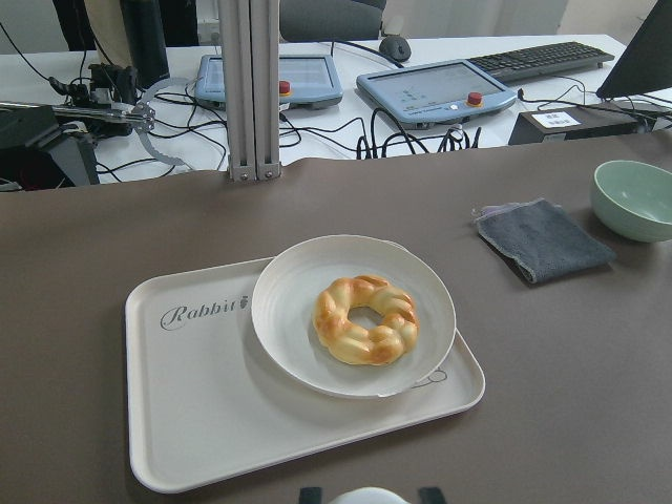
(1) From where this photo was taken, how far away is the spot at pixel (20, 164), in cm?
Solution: 67cm
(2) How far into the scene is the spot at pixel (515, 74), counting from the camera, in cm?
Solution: 117cm
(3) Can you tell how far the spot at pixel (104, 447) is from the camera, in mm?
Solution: 387mm
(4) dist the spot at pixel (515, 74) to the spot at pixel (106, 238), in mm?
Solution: 1008mm
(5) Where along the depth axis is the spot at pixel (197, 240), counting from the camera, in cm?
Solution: 56cm
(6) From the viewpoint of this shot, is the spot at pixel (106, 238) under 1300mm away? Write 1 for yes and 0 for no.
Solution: 1
